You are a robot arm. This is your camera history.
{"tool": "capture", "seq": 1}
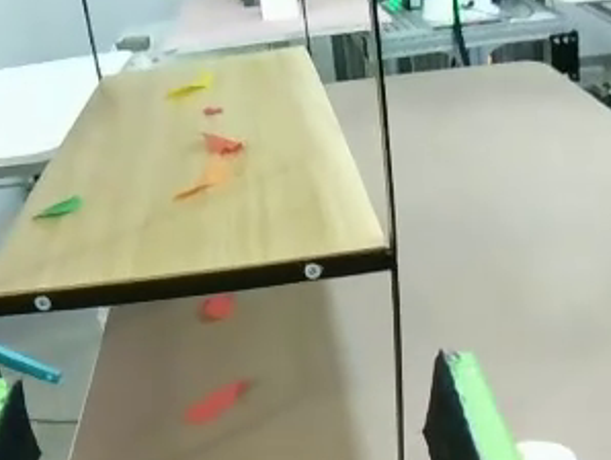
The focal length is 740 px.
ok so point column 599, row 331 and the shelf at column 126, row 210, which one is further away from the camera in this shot point column 599, row 331
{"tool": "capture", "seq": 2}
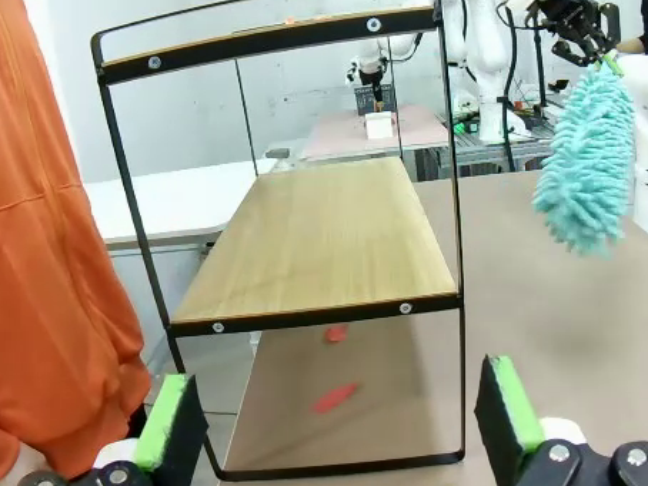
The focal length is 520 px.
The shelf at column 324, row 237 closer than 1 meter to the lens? Yes
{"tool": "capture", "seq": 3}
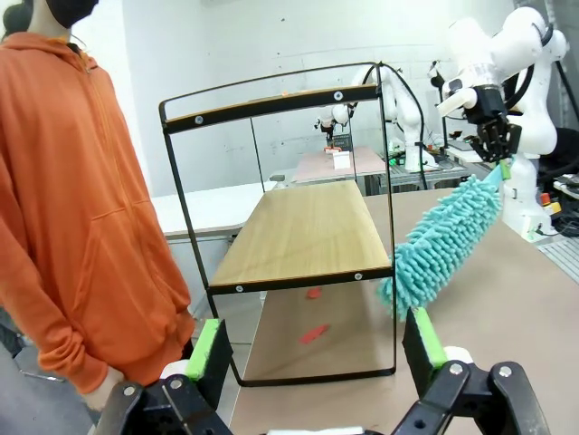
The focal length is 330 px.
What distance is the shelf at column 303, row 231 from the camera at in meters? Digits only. 0.452
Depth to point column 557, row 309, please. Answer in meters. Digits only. 0.394
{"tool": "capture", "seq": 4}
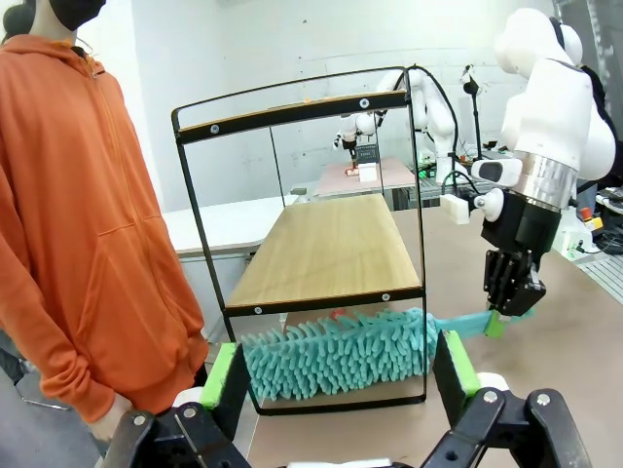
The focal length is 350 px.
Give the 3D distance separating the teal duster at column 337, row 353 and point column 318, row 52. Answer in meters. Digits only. 3.416
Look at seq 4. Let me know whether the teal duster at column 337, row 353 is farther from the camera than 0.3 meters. Yes
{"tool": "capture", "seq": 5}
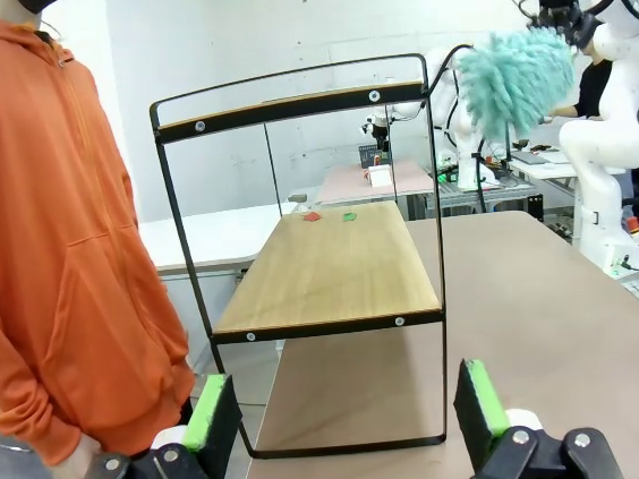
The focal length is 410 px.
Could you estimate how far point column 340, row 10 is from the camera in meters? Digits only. 3.171
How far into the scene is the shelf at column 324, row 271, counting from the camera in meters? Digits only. 0.439
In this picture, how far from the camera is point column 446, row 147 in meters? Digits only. 2.564
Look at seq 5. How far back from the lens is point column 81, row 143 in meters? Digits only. 0.530
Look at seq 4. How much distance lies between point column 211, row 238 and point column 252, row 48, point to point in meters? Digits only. 2.831
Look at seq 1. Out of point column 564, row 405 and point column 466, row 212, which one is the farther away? point column 466, row 212
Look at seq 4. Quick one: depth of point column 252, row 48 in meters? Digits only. 3.203
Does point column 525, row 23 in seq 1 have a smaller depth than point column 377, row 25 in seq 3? Yes
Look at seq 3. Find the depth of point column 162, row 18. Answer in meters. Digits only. 2.045
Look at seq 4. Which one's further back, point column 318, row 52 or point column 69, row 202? point column 318, row 52
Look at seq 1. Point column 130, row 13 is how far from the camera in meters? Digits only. 3.403
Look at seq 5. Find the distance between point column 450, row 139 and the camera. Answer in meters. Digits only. 2.336
